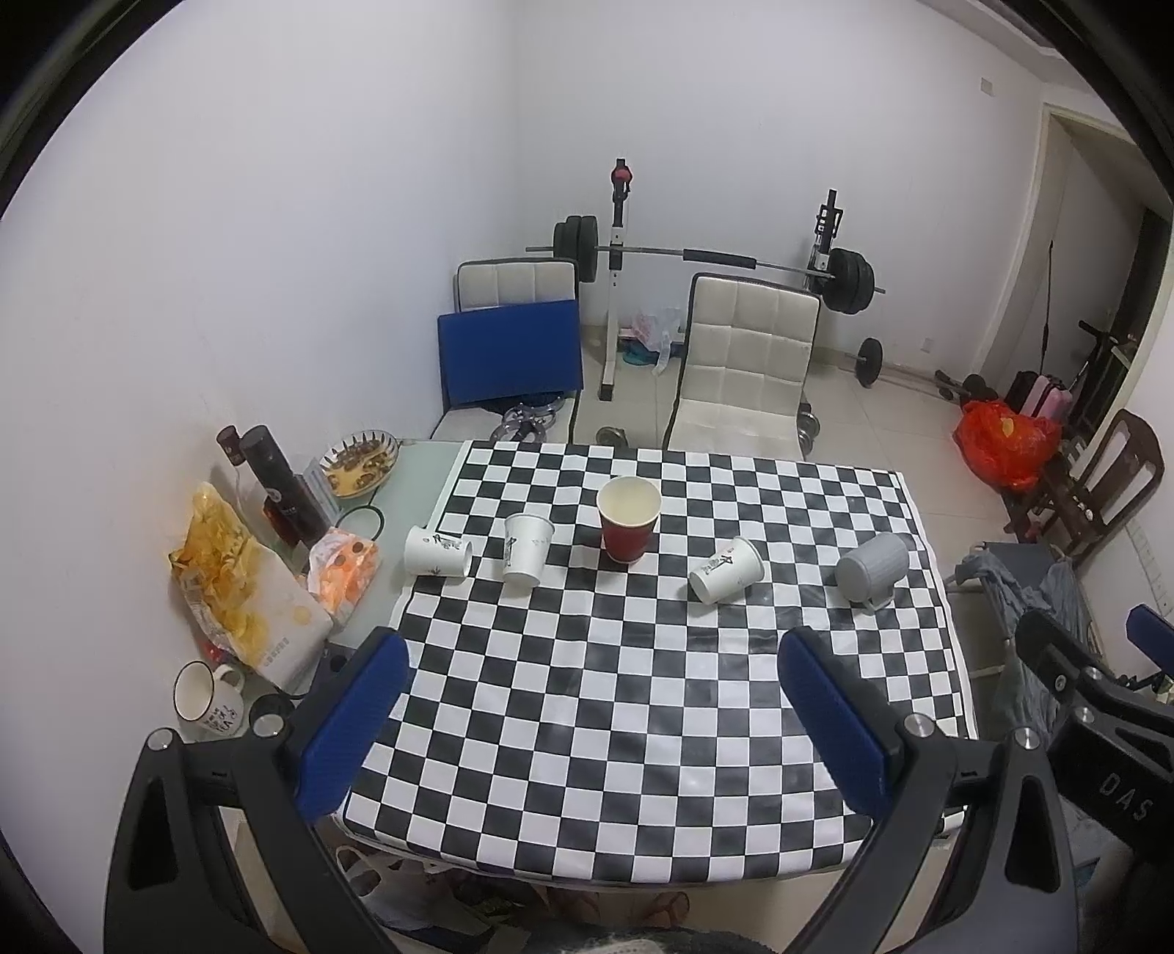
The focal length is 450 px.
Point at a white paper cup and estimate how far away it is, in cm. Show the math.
Location: (527, 549)
Edges: (518, 583), (531, 513)
Span in pixels = sqrt((531 - 518)^2 + (583 - 513)^2) = 71 px
Real span: about 9.8 cm
Distance = focal length * real span / span in pixels = 450 * 9.8 / 71 = 62.1 cm
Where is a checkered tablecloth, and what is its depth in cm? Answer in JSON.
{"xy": [588, 698], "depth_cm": 51.9}
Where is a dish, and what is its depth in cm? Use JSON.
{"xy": [362, 461], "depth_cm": 79.0}
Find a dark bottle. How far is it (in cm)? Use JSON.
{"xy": [283, 489], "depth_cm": 53.4}
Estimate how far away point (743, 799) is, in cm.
42.0
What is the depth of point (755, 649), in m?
0.554
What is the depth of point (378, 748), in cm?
46.1
